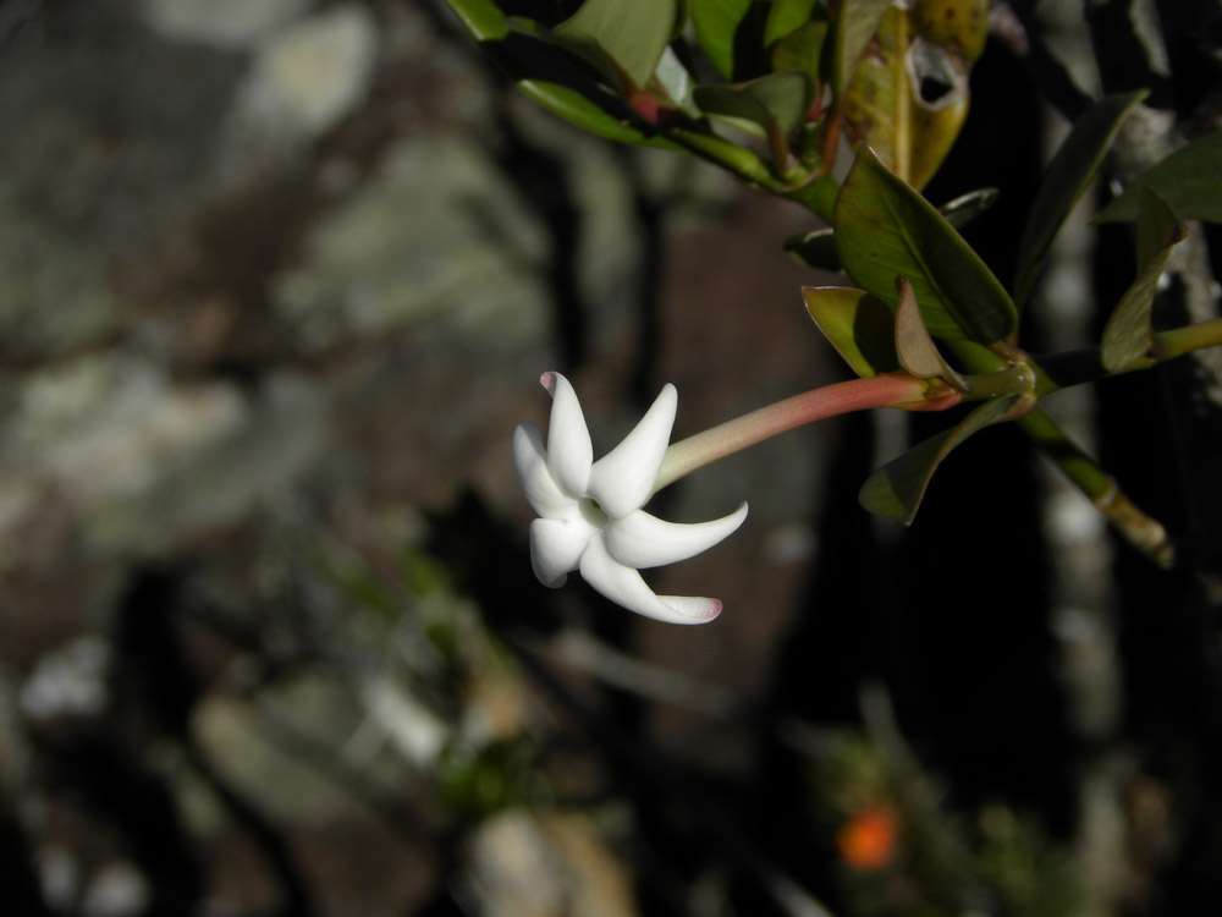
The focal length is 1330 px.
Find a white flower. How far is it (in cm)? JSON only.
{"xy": [609, 508], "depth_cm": 11.5}
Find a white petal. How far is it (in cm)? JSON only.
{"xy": [665, 537], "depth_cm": 11.4}
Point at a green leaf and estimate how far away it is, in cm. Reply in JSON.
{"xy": [1068, 182], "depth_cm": 12.2}
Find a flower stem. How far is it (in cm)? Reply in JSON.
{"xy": [798, 417], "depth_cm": 11.8}
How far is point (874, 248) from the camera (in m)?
0.119
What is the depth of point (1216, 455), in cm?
13.8
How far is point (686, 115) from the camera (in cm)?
13.6
